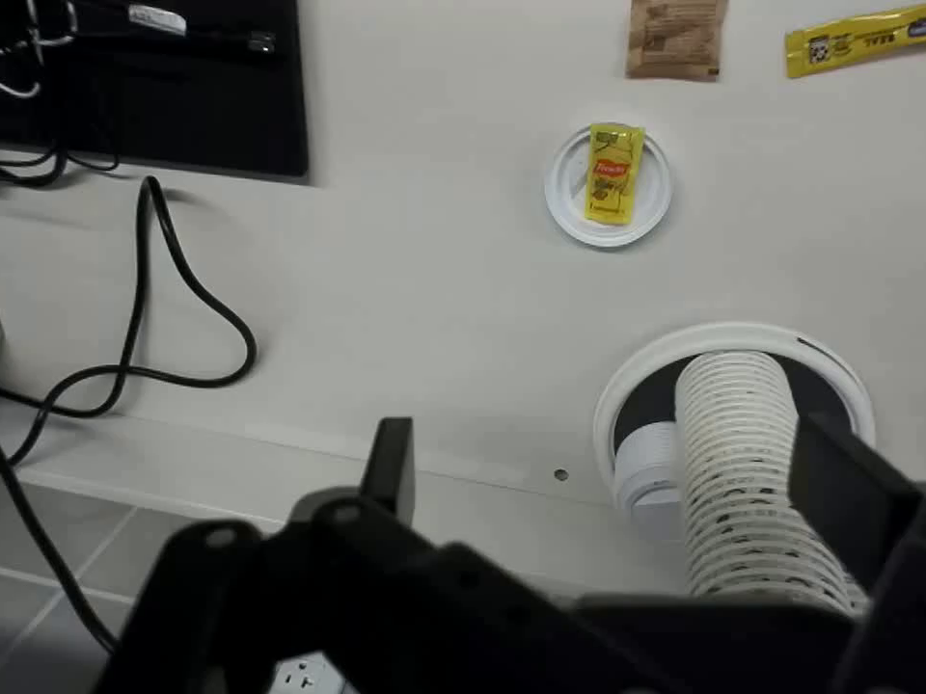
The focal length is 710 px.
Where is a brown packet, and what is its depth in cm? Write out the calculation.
Location: (664, 56)
Edge pixels: (629, 37), (720, 40)
Apparent size = sqrt((720 - 629)^2 + (40 - 37)^2) = 91 px
Real size ≈ 5.9 cm
Distance = focal length * real size / apparent size = 710 * 5.9 / 91 = 46.0 cm
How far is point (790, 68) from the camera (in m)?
0.467
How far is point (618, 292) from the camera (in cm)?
57.7
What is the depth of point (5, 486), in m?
0.712
